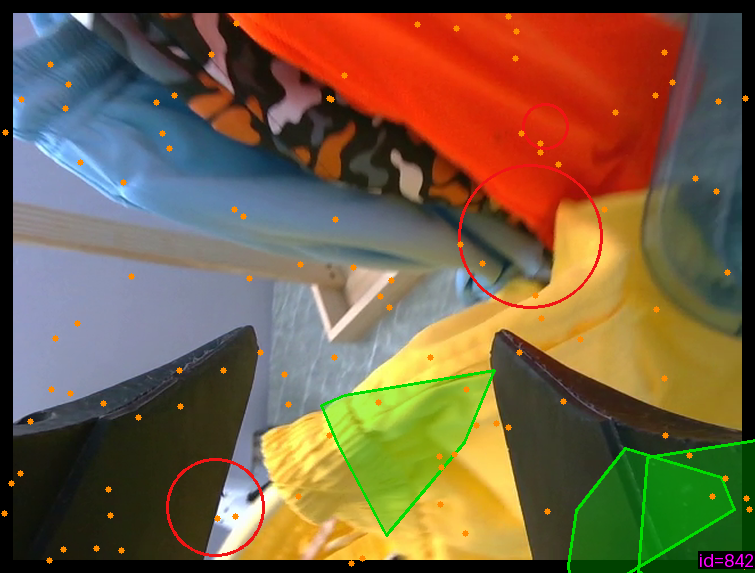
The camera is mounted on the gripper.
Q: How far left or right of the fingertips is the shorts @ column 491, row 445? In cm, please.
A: Right 5cm.
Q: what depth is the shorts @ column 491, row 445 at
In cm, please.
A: 20cm.
